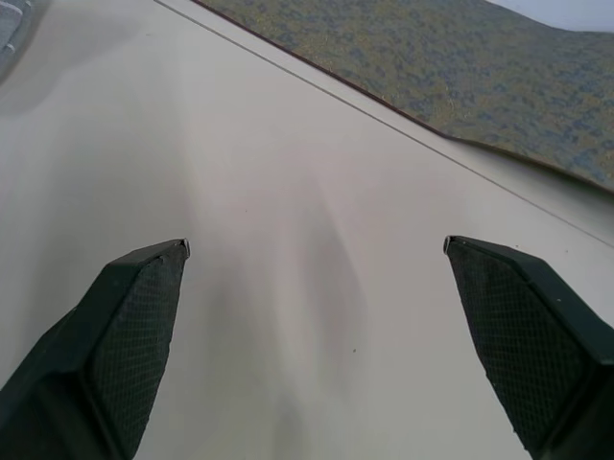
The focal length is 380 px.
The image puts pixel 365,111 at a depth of 22.8 centimeters.
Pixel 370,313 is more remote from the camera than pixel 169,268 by 6.3 centimeters.
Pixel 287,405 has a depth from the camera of 12.5 centimeters.
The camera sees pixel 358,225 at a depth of 18.1 centimeters.
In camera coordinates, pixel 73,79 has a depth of 18.3 centimeters.
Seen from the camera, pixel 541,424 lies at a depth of 6.5 centimeters.
